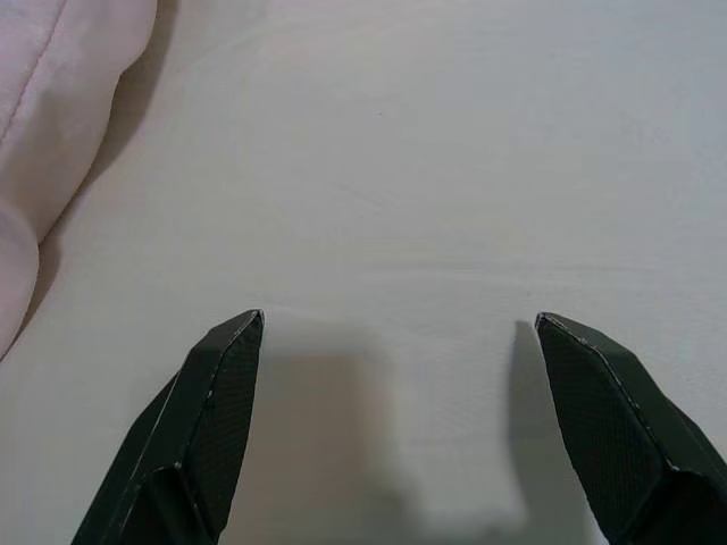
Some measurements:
whats closer to the camera pixel x=111, y=97 or pixel x=562, y=110 Pixel x=562, y=110.
What distance is there between pixel x=111, y=97 and pixel x=184, y=292, in millimeters? About 96 millimetres.
Camera-to-pixel x=184, y=292 range, in millimeters? About 149 millimetres.
